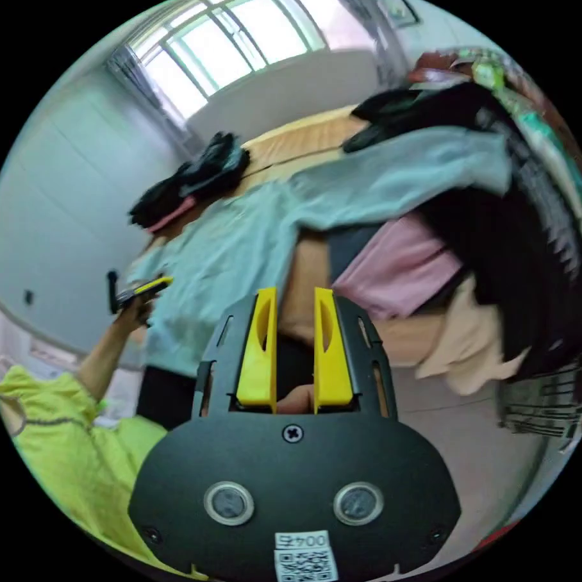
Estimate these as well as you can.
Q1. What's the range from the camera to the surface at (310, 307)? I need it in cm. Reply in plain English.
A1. From the lens, the surface at (310, 307) is about 28.9 centimetres away.

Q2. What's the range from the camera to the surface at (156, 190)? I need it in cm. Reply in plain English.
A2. From the lens, the surface at (156, 190) is about 74.3 centimetres away.

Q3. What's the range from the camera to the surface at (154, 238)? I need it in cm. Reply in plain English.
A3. From the lens, the surface at (154, 238) is about 89.3 centimetres away.

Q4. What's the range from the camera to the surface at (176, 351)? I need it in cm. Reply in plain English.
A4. From the lens, the surface at (176, 351) is about 40.2 centimetres away.

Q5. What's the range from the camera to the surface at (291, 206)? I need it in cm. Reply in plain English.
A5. From the lens, the surface at (291, 206) is about 41.9 centimetres away.

